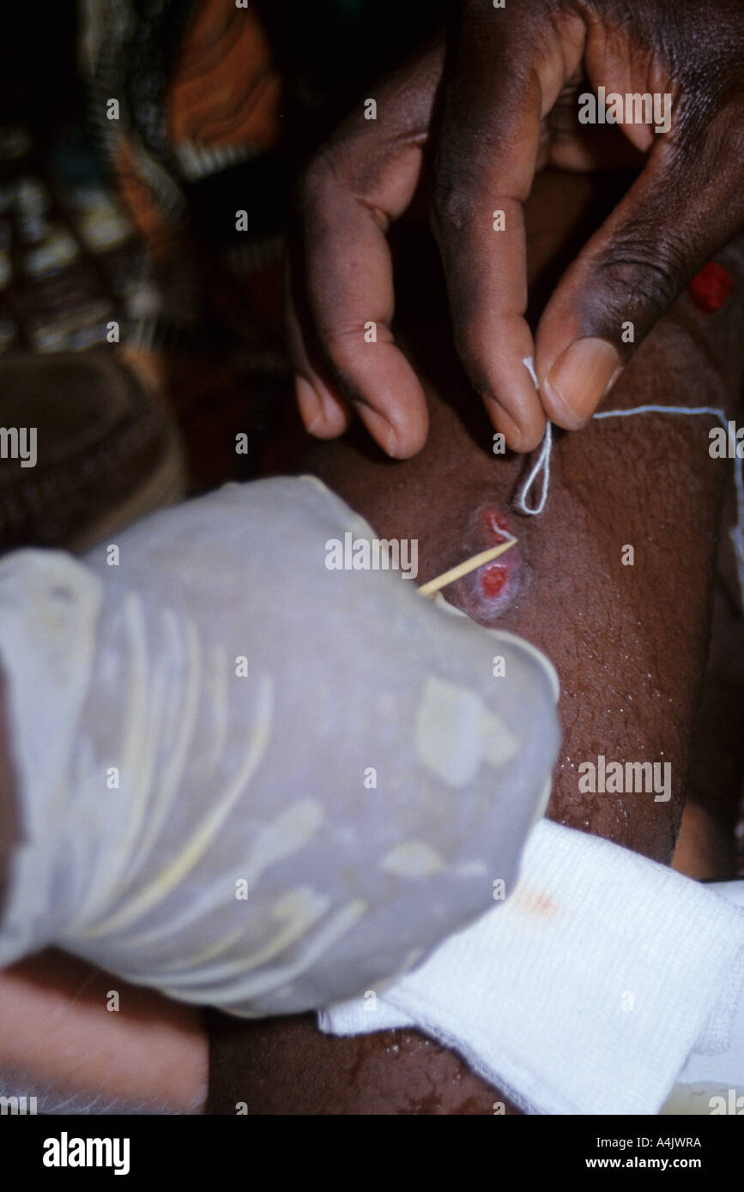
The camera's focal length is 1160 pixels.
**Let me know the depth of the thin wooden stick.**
9.2 inches

